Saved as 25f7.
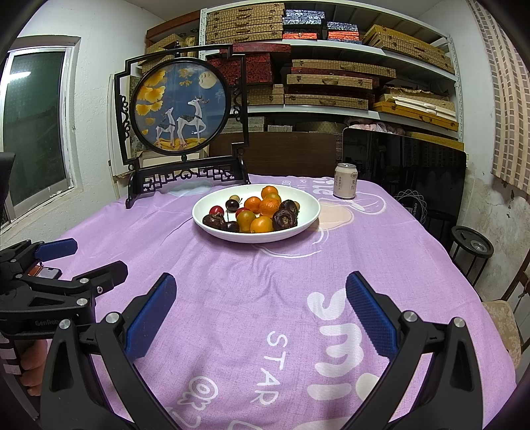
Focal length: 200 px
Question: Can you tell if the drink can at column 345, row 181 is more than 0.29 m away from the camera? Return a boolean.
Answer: true

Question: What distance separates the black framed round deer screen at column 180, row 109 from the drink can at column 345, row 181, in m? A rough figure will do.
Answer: 0.51 m

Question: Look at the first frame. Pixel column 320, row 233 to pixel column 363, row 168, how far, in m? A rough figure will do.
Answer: 0.91 m

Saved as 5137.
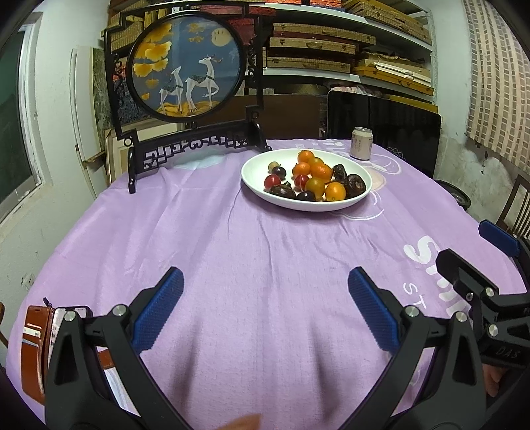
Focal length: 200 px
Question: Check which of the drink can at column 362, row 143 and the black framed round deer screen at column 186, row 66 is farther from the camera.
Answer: the drink can

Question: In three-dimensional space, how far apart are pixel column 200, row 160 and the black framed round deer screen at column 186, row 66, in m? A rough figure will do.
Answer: 0.27 m

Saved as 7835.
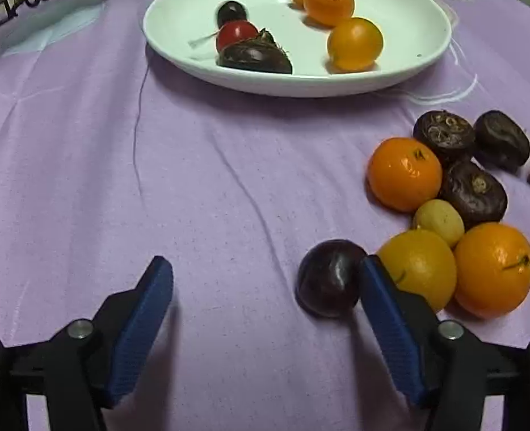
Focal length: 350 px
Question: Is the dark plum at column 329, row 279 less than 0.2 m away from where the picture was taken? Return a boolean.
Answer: true

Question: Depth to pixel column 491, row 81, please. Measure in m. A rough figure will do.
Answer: 0.23 m

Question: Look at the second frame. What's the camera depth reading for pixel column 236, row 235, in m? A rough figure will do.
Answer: 0.28 m

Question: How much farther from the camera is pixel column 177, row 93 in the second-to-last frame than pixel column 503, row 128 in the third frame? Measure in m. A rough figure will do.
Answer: 0.23 m

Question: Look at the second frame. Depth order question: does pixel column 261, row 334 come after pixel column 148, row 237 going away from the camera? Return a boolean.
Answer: false

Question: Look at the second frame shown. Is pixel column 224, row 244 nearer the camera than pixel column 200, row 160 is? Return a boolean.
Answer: true

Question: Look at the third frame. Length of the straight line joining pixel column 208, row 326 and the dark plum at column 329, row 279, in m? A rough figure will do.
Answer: 0.05 m

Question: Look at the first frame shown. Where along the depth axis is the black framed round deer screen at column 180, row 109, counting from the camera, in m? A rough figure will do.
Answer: 0.50 m

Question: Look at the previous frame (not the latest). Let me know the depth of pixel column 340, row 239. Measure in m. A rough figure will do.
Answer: 0.27 m

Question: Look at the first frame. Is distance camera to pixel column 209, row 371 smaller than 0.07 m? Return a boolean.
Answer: false

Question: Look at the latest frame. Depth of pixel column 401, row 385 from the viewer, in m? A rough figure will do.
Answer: 0.08 m

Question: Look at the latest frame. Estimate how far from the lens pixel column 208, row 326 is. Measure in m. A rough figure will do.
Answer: 0.14 m

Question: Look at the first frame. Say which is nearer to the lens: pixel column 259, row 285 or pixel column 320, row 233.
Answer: pixel column 259, row 285

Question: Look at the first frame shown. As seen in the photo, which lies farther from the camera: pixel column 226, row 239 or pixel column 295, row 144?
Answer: pixel column 295, row 144

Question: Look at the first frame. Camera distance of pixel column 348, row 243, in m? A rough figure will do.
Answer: 0.32 m

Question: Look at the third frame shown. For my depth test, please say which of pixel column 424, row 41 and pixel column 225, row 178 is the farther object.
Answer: pixel column 424, row 41

